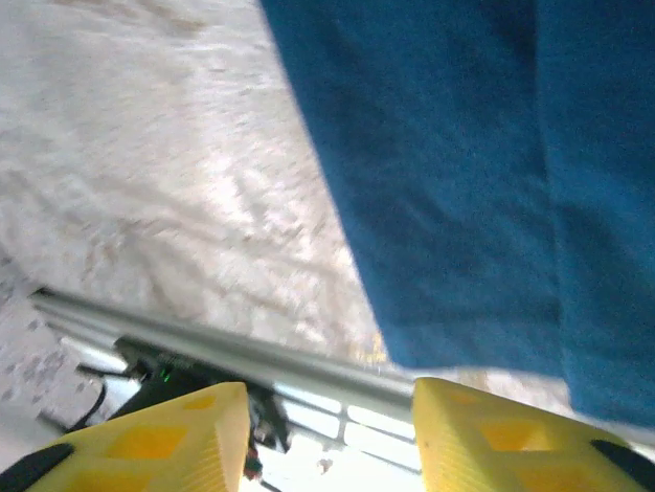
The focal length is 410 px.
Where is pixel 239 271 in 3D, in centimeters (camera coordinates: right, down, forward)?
(-4.8, 1.4, 22.2)

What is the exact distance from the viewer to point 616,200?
0.10 metres

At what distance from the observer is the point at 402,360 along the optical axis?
16.8 cm

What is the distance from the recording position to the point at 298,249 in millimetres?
187

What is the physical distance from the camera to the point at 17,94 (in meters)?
0.25

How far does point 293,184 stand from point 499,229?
82mm

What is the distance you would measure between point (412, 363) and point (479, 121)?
10.0 cm

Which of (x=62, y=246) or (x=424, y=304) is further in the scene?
(x=62, y=246)

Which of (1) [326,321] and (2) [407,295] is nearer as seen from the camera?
(2) [407,295]

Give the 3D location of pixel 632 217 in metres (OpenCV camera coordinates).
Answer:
(0.076, -0.007, 0.100)

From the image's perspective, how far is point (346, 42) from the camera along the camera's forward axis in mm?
114

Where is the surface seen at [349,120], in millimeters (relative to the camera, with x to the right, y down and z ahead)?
(7, -38, 125)

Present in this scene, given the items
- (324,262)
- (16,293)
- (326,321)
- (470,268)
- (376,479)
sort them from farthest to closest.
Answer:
(16,293) > (376,479) > (326,321) > (324,262) > (470,268)

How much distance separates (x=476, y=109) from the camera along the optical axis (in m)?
0.11

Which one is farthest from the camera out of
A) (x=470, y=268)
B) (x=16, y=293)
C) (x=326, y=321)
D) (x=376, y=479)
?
(x=16, y=293)

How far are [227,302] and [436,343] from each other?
13.6cm

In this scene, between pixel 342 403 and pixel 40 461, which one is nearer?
pixel 40 461

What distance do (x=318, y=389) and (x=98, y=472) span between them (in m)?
0.20

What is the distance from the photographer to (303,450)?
0.31 meters

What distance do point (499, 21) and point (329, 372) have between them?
0.19 meters

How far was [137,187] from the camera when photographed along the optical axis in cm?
23.2

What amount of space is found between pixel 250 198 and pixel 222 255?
0.170 feet

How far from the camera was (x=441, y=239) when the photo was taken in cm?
13.4
